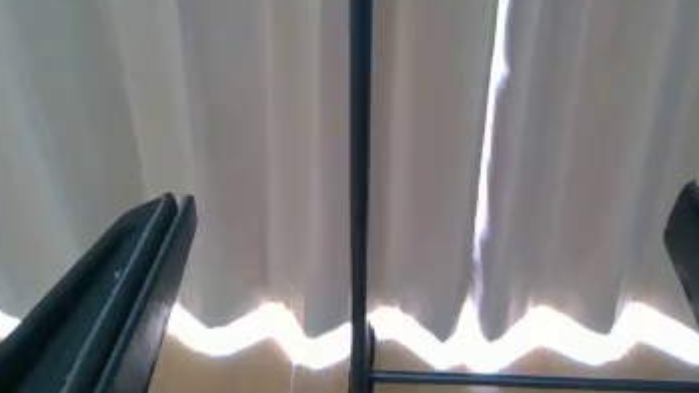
foreground pick, the point at (11, 263) vs the point at (177, 85): The point at (177, 85).
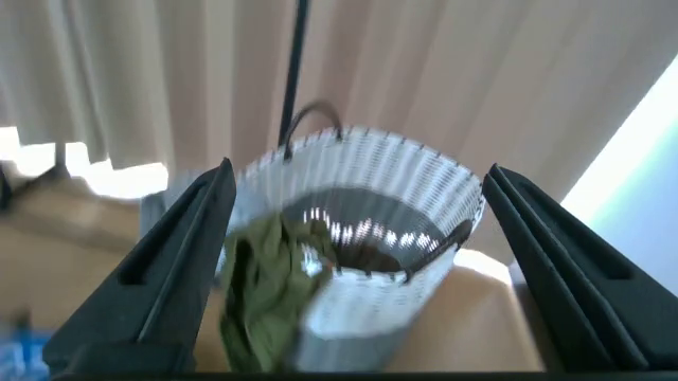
foreground pick, the point at (124, 25) vs the point at (491, 327): The point at (124, 25).
